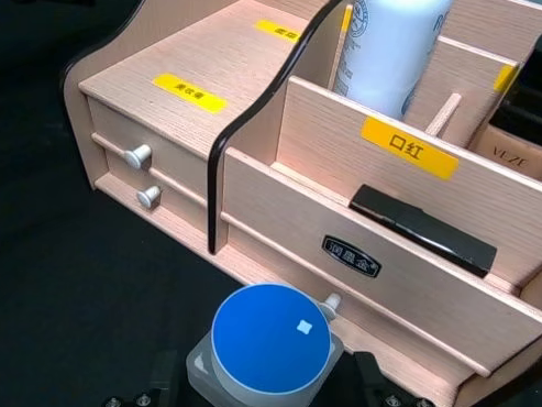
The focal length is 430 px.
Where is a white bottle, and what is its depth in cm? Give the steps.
Location: (396, 31)
Endpoints: (352, 13), (435, 46)
Apparent size = √((435 − 352)² + (46 − 13)²) = 89 px
Real size ≈ 4.3 cm
Depth = focal length × real size ÷ apparent size = 430 × 4.3 ÷ 89 = 20.8 cm
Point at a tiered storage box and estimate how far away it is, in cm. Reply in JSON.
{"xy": [216, 87], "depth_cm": 26.4}
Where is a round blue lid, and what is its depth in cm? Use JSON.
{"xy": [269, 350], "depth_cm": 18.8}
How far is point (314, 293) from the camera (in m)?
0.253
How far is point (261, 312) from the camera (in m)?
0.199
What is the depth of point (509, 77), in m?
0.223
